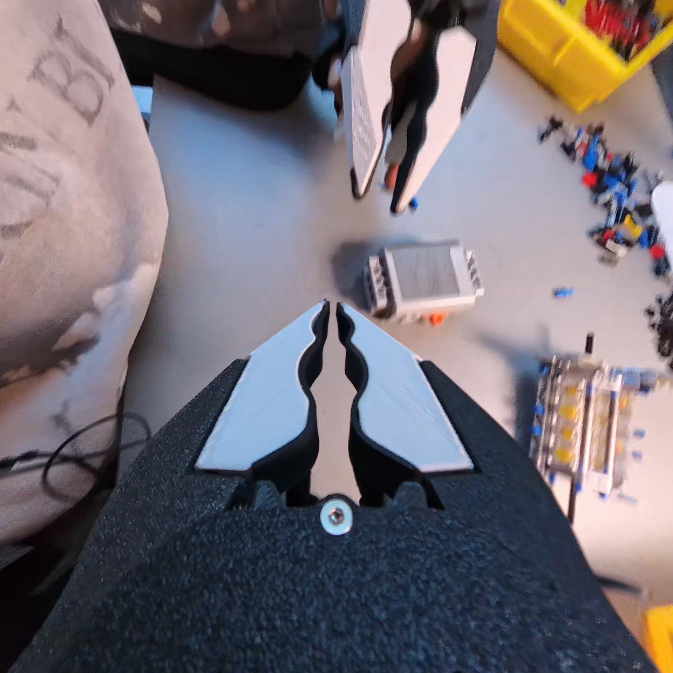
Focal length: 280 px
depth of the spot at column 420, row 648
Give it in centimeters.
3.8cm.
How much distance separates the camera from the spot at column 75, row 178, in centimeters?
15.2cm.
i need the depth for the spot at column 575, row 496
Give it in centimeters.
21.2cm.
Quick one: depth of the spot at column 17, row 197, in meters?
0.129m.
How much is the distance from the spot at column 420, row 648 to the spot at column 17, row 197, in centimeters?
21.0cm.
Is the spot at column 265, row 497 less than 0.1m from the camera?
Yes.
